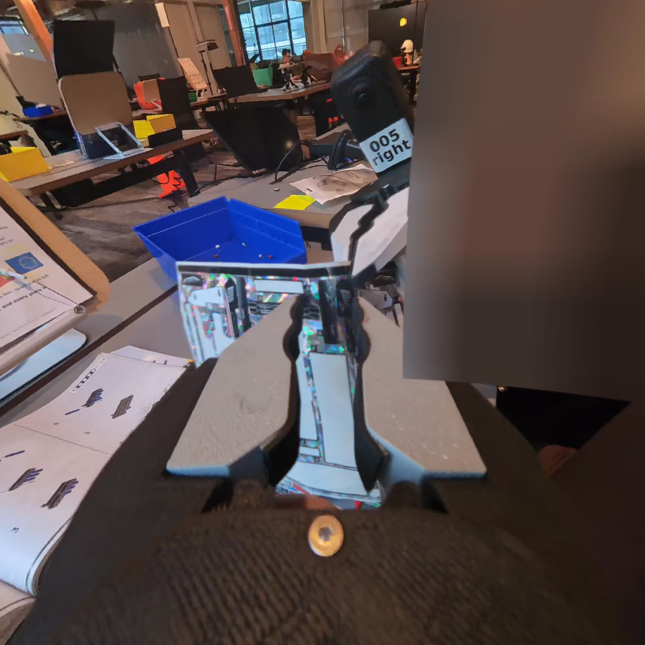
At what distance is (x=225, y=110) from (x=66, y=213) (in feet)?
11.771

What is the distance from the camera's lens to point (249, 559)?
46mm

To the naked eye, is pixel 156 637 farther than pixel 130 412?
No

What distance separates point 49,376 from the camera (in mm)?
457

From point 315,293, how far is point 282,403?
0.253ft

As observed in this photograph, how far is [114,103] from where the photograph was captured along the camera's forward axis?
1611 mm

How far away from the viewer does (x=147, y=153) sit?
1670 millimetres

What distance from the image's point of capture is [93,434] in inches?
14.08

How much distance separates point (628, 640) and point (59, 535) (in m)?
0.403

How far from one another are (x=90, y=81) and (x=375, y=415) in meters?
2.128

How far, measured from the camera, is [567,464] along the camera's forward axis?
0.258 meters

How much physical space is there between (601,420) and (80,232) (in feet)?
12.300

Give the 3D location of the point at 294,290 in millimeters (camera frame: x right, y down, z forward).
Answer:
(-14, -15, 150)

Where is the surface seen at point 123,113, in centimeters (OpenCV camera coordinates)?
(-108.0, -113.5, 167.2)

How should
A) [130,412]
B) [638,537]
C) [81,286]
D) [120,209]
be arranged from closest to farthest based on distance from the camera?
[638,537], [130,412], [81,286], [120,209]

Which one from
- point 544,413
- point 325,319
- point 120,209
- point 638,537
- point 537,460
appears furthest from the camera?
point 120,209

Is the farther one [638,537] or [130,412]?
[130,412]

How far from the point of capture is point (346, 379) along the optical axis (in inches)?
6.00

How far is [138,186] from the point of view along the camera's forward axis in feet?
12.630

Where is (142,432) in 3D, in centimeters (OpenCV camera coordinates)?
(-4.3, 2.7, 7.1)

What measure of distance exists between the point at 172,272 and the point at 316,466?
21.13 inches

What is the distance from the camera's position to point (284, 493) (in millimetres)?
253

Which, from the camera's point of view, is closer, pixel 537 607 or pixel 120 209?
pixel 537 607
